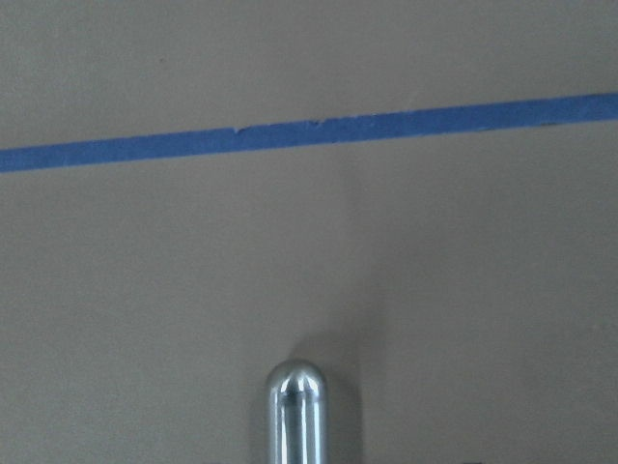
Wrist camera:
pixel 255,293 depth value = 18.7 cm
sensor-to-pixel 142,418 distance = 19.7 cm
pixel 474,107 camera distance = 17.1 cm
depth at pixel 396,35 = 17.3 cm
camera-to-pixel 603,261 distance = 17.0 cm
